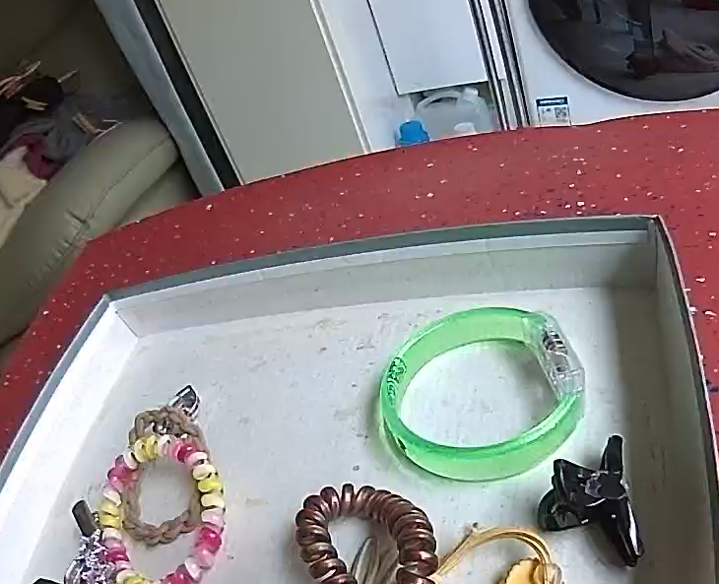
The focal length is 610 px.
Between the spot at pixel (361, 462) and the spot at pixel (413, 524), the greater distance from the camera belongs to the spot at pixel (361, 462).
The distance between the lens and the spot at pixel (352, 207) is 38 centimetres.
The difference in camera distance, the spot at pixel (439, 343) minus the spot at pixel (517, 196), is -9 centimetres.
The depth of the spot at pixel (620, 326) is 23 centimetres.
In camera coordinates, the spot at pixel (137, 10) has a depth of 95 centimetres.
